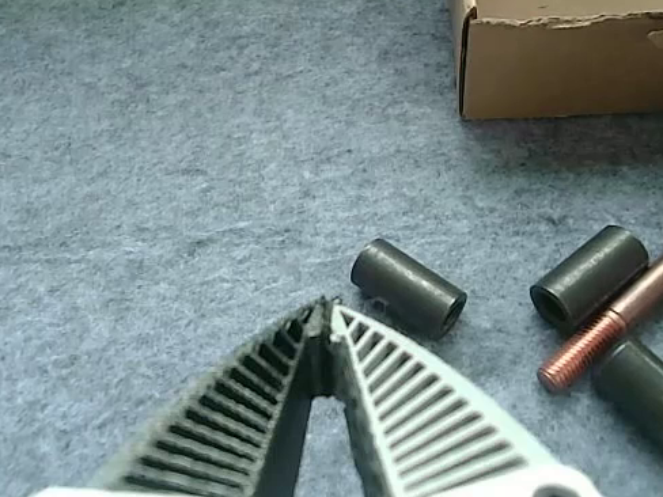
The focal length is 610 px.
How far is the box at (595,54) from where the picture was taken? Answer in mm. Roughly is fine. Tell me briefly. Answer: The camera depth at the box at (595,54) is 199mm.
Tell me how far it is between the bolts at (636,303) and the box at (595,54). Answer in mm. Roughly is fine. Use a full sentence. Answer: distance from the bolts at (636,303) to the box at (595,54) is roughly 83mm
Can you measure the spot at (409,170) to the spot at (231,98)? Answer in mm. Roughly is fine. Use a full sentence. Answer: distance from the spot at (409,170) to the spot at (231,98) is roughly 86mm
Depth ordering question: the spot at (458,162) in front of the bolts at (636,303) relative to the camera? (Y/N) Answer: N
